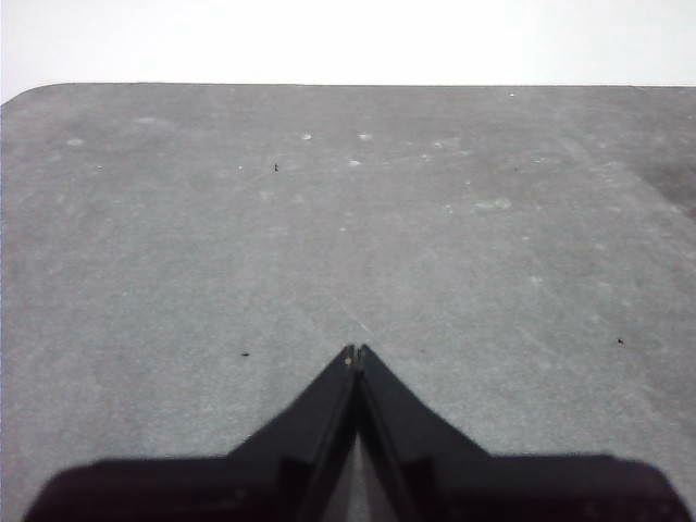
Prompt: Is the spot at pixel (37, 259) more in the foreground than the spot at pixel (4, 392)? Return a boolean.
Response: false

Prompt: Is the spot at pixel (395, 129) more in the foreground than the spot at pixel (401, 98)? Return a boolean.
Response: true

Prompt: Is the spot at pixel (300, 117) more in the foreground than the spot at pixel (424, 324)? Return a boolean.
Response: false

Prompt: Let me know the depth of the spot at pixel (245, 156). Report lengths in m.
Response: 0.491 metres

